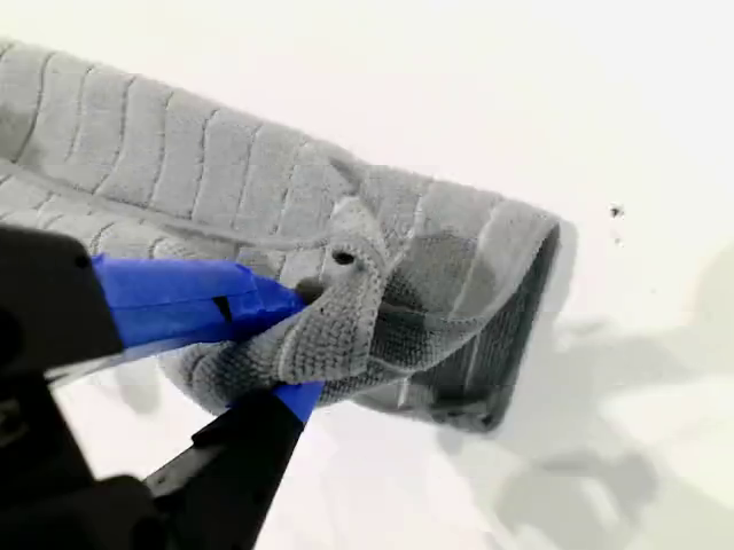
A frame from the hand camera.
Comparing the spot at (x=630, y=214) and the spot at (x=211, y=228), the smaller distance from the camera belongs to the spot at (x=630, y=214).
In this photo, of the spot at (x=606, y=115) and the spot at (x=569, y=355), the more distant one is the spot at (x=569, y=355).
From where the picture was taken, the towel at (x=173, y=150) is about 203 mm away.
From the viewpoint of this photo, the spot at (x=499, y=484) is 214 mm away.
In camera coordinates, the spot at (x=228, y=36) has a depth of 211 mm.
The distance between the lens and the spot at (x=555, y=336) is 187 mm.
